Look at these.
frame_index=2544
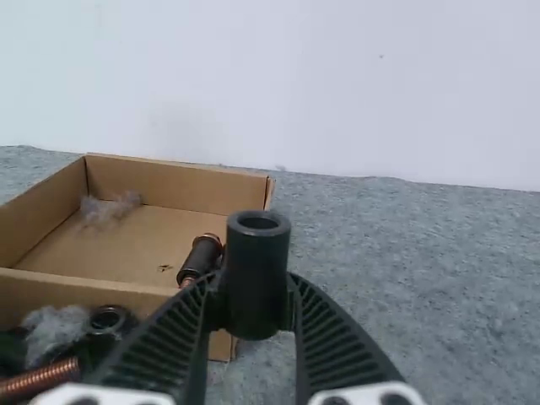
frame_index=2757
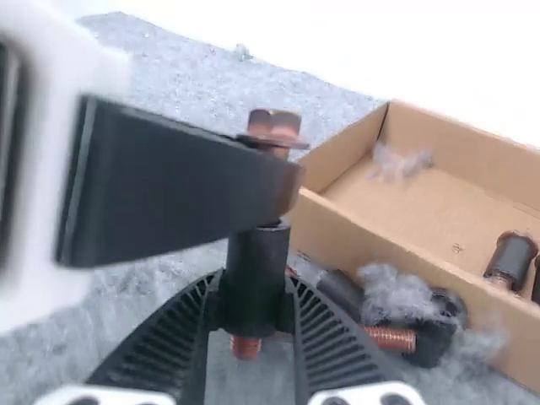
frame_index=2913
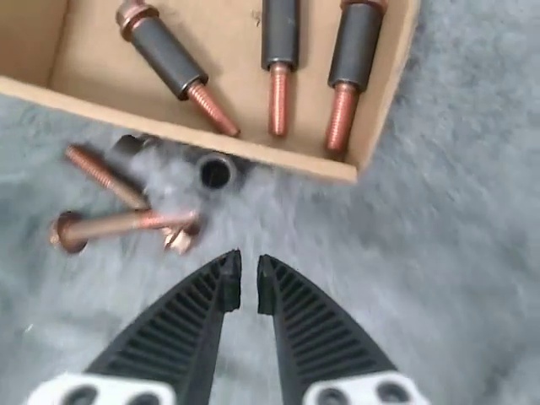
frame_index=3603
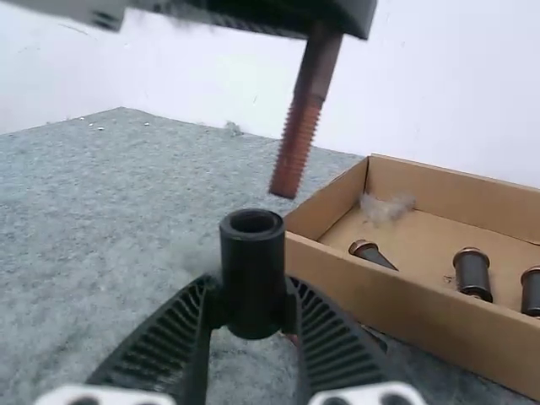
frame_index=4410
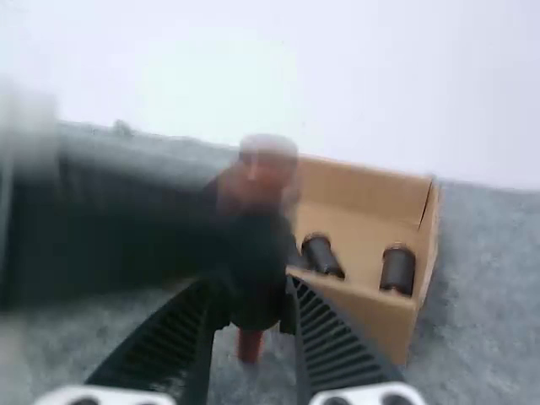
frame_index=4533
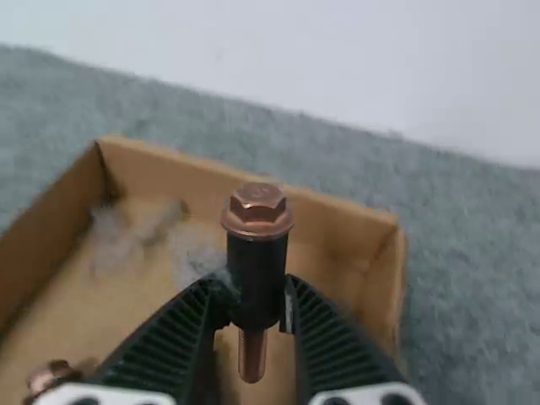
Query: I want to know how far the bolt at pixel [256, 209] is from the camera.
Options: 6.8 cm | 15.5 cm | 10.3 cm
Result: 10.3 cm
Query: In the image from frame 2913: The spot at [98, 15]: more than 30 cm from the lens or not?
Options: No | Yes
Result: No
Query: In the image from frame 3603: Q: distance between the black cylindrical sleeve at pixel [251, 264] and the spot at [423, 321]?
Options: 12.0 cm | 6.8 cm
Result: 12.0 cm
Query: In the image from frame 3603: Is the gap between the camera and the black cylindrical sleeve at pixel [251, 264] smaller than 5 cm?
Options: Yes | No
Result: No
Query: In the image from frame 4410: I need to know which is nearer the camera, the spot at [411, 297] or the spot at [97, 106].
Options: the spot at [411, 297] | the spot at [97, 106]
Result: the spot at [411, 297]
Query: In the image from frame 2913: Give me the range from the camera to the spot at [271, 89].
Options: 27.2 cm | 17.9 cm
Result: 17.9 cm
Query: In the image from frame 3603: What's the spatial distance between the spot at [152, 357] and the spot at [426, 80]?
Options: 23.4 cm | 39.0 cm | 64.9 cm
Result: 39.0 cm
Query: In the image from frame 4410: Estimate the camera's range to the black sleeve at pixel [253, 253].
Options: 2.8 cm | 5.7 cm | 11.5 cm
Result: 11.5 cm
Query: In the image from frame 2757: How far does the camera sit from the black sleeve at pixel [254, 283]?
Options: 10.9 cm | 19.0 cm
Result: 10.9 cm
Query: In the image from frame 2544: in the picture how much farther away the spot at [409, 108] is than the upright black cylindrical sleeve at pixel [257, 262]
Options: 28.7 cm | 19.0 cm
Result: 28.7 cm
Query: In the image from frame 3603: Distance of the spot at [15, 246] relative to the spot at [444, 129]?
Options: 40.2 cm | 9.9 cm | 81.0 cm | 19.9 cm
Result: 40.2 cm
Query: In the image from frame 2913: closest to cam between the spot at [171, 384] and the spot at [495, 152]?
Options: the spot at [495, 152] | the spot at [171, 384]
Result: the spot at [171, 384]
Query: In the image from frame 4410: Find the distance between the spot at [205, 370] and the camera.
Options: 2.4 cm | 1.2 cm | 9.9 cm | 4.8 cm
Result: 9.9 cm
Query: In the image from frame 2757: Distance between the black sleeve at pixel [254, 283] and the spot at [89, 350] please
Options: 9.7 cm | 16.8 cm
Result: 9.7 cm
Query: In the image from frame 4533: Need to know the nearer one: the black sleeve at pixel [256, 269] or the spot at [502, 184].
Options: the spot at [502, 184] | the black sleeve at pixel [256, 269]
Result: the black sleeve at pixel [256, 269]
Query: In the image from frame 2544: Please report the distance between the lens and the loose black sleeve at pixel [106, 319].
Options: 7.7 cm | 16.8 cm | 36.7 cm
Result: 16.8 cm
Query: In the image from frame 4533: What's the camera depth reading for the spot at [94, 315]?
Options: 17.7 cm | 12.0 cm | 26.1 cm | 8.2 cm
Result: 17.7 cm
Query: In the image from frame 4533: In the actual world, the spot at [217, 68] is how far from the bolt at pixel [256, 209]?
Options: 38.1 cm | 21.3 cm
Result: 21.3 cm
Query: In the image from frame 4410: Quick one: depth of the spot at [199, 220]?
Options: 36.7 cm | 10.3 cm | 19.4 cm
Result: 10.3 cm
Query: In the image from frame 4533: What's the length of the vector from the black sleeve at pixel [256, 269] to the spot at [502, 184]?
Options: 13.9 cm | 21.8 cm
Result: 21.8 cm
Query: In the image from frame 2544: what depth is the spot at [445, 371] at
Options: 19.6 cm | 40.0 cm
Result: 19.6 cm
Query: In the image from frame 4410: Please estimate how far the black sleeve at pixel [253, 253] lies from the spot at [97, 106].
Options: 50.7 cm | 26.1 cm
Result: 50.7 cm
